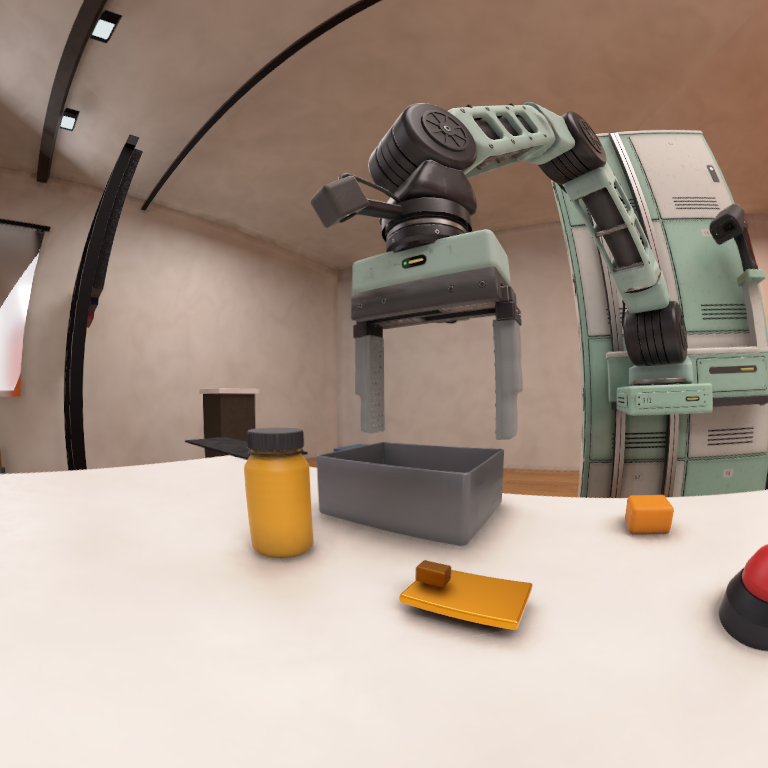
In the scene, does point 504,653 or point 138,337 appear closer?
point 504,653

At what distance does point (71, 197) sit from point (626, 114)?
541.6 cm

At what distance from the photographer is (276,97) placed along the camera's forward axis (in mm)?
1764

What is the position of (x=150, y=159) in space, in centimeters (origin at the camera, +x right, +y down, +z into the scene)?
(-229.6, -220.7, 209.2)

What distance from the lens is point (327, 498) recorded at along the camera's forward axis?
42.4cm

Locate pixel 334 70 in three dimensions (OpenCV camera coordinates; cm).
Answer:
(-35.5, -225.1, 156.3)

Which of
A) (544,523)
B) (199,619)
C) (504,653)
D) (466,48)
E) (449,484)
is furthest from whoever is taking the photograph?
(466,48)

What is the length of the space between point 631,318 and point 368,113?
2.695 m

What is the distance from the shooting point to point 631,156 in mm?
569

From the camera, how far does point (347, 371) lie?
5.508 metres

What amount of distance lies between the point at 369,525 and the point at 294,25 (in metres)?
2.606

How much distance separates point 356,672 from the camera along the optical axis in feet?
0.461

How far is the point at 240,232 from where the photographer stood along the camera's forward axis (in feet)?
12.962

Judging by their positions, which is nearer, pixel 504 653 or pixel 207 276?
pixel 504 653

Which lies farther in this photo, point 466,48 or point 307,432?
point 307,432

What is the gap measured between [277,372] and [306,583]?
4.568m

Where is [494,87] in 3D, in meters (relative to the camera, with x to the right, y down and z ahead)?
(0.842, -2.261, 1.665)

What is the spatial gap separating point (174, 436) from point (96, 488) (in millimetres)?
3397

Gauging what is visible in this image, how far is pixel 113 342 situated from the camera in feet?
8.519

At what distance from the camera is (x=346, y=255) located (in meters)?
5.069

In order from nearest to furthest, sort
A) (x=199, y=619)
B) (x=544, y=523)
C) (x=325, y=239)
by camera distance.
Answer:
1. (x=199, y=619)
2. (x=544, y=523)
3. (x=325, y=239)

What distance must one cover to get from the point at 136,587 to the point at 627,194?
1.169 m

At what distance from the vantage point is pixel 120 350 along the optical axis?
8.757ft
